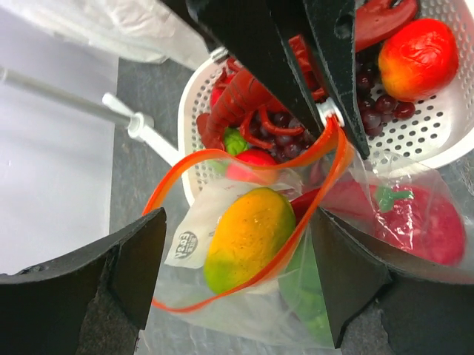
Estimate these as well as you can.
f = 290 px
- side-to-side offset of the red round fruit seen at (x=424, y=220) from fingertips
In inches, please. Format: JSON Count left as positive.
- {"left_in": -4.9}
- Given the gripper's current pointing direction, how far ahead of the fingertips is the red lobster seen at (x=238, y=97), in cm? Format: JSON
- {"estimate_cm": 20.6}
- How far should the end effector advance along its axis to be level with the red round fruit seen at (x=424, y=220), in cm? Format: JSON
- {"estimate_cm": 2.0}
